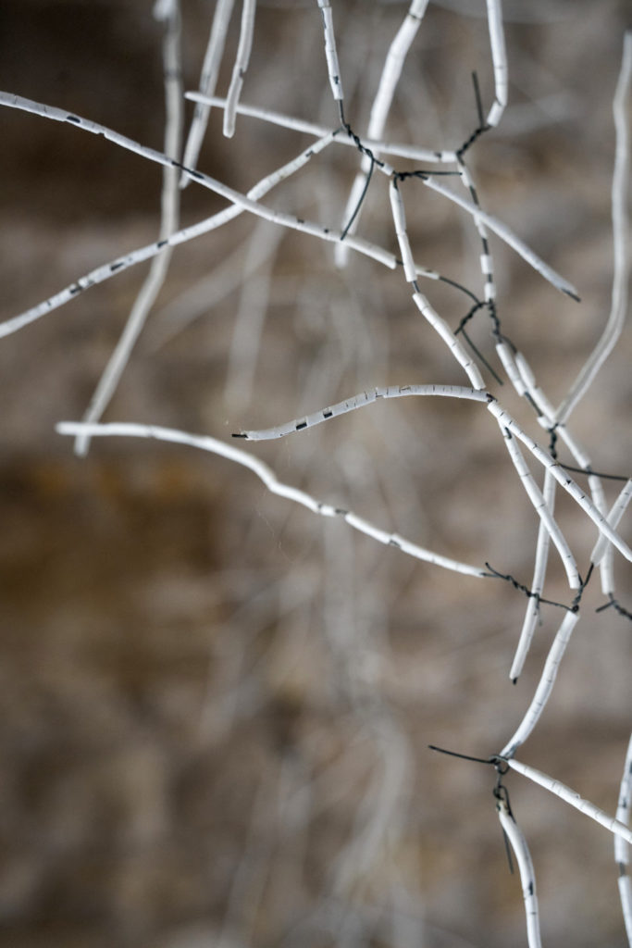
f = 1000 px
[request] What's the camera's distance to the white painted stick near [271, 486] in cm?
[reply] 44
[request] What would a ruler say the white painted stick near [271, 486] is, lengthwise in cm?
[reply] 20
